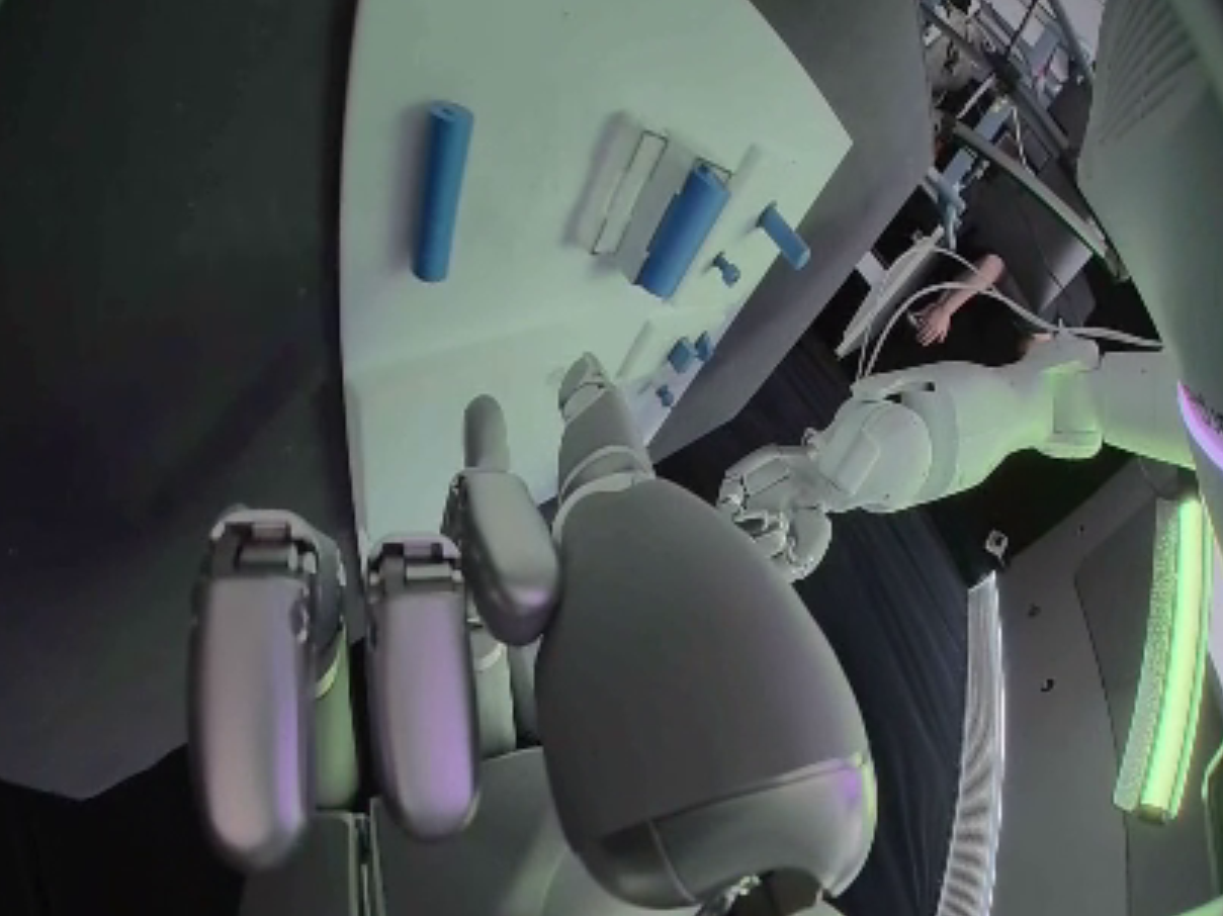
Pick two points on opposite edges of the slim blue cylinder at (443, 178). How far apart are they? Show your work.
Real size ≈ 4.9 cm
Edges: (431, 281), (452, 103)
Size in the image = √((452 - 431)² + (281 - 103)²) = 179 px
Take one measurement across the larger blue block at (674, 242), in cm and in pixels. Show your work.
Real size ≈ 6.1 cm
Edges: (648, 289), (716, 170)
Size in the image = √((716 - 648)² + (289 - 170)²) = 137 px
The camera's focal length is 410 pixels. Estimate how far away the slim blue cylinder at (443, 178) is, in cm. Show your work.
Distance from the camera = focal length × real size / size in the image = 410 × 4.9 / 179 = 11.2 cm
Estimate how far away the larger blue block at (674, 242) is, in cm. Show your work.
Distance from the camera = focal length × real size / size in the image = 410 × 6.1 / 137 = 18.3 cm
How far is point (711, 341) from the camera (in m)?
0.40
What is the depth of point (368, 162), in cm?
9.9
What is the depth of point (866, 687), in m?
1.35
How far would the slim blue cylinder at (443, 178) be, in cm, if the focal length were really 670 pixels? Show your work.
Distance from the camera = focal length × real size / size in the image = 670 × 4.9 / 179 = 18.3 cm
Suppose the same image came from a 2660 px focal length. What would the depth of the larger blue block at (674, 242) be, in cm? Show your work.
Distance from the camera = focal length × real size / size in the image = 2660 × 6.1 / 137 = 118.4 cm
